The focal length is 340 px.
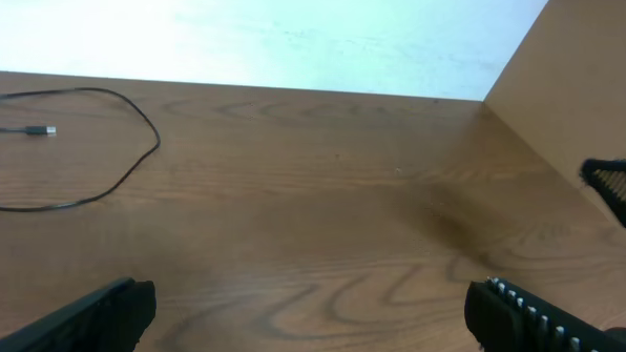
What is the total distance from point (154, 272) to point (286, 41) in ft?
1.865

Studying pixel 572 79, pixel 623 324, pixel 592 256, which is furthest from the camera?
pixel 572 79

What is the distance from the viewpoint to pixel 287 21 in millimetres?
752

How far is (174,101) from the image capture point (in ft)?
2.342

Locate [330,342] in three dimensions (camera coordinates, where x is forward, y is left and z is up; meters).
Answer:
(0.448, -0.023, -0.219)

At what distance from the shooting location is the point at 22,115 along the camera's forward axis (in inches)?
22.86

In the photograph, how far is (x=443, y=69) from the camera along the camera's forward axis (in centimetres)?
100.0

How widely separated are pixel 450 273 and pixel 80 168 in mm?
630

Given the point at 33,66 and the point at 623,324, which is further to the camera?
the point at 33,66

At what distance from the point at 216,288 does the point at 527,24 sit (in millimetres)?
1091

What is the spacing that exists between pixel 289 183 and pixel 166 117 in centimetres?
28.0

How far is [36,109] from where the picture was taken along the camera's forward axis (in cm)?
59.6

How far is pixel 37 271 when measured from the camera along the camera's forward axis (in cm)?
41.2

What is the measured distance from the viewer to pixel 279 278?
492mm

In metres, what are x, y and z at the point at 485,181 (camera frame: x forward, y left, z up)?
(0.815, -0.414, -0.013)

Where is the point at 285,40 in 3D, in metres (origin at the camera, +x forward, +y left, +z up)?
(0.781, 0.064, 0.310)

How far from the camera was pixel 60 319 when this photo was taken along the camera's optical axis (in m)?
0.067

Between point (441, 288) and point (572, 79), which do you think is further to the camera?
point (572, 79)

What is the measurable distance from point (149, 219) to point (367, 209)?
1.211ft

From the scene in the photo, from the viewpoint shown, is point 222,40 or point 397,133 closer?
point 222,40

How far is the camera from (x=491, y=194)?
0.779m

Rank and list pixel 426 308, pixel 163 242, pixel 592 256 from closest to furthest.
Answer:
pixel 163 242 → pixel 426 308 → pixel 592 256

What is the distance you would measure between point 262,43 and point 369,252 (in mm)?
514
